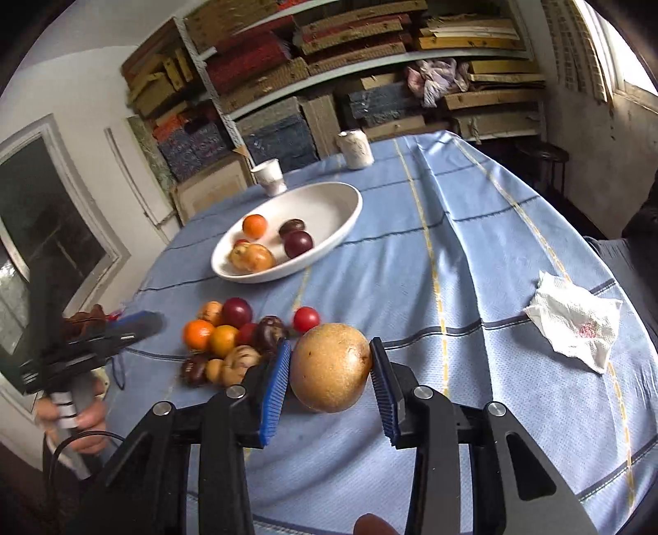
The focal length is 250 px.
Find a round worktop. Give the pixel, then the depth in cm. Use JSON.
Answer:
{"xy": [472, 255], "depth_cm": 24.3}

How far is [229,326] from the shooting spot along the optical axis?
25.8 cm

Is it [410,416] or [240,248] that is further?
[240,248]

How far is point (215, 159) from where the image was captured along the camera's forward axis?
1.410m

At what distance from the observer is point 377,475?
0.421ft

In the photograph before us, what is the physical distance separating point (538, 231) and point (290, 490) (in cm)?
35.0

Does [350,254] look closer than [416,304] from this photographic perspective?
No

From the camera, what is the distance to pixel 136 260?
1.206 metres

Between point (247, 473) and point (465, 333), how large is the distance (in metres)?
0.210

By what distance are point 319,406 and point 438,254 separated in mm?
211

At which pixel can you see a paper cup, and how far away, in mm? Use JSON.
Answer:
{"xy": [269, 176], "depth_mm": 574}

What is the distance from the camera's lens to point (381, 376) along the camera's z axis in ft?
0.313

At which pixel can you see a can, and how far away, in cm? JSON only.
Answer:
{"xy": [355, 148], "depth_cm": 50.6}

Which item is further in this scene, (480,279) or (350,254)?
(350,254)

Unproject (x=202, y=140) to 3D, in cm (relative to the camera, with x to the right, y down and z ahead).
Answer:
(-83.6, -92.0, 132.1)

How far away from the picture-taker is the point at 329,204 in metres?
0.424

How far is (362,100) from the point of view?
1.100 meters

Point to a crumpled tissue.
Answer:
(576,329)

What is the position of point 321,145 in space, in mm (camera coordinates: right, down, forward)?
(-53, -782, 1320)

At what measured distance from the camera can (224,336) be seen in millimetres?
247

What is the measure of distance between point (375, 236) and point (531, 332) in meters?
0.226

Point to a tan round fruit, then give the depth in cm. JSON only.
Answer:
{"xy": [333, 372], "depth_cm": 11.3}
